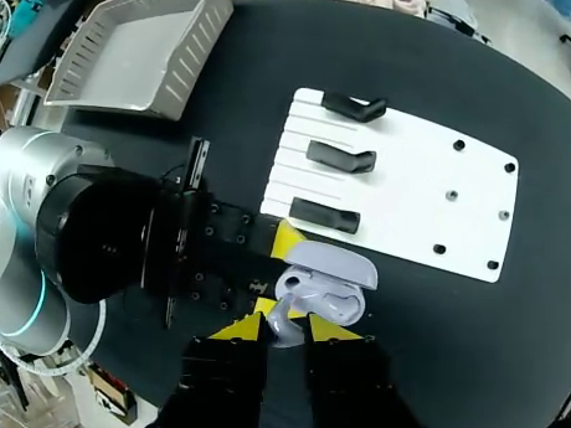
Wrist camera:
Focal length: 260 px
Given the open case @ (323, 282) and the point at (428, 330), the farther one from the lens is the point at (428, 330).
From the camera's viewpoint, the farther of the point at (322, 313) and the point at (318, 207) is the point at (318, 207).
From the viewpoint of this photo, the point at (176, 352) is 31.0 cm away.
Relative to the camera, the point at (291, 372) sits at a depth of 28.0 cm.
The point at (356, 209) appears at a camera distance of 26.9 cm.
The point at (318, 207) lies at a distance from the point at (428, 330) of about 19.8 cm.
